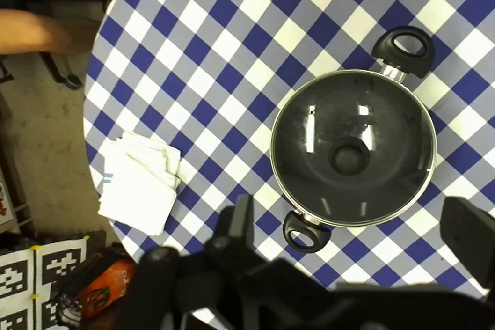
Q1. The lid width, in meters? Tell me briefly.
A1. 0.249 m wide.

